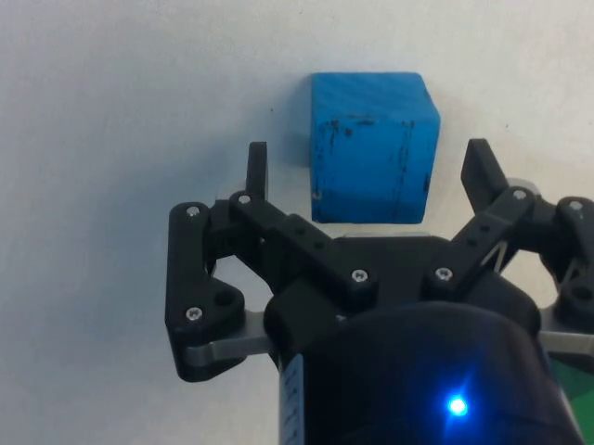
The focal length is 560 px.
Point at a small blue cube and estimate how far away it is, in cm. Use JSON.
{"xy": [374, 120], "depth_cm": 21.5}
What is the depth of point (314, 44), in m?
0.249
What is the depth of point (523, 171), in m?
0.289
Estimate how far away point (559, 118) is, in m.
0.272
